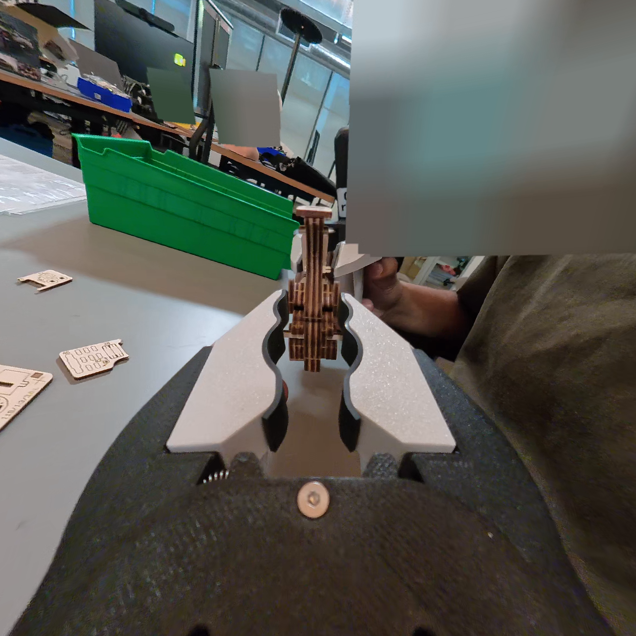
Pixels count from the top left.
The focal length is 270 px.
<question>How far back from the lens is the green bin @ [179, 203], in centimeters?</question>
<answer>35.5</answer>
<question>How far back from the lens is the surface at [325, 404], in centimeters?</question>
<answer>24.8</answer>
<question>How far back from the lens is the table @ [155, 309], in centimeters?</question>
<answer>26.6</answer>
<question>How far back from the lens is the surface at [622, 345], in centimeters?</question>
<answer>15.1</answer>
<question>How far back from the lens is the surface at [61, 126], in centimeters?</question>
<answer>265.2</answer>
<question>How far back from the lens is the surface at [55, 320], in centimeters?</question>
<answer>20.9</answer>
